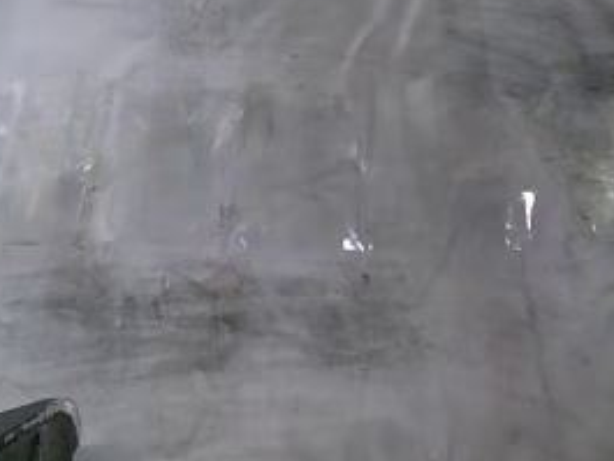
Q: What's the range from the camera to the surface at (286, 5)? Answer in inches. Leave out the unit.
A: 6.4
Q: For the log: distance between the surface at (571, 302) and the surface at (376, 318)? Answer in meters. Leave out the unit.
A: 0.025
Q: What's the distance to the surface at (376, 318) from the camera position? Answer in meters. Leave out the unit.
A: 0.113
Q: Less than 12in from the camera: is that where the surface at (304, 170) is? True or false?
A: True
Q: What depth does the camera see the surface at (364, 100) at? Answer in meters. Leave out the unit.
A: 0.143
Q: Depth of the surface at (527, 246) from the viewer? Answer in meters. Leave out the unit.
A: 0.122
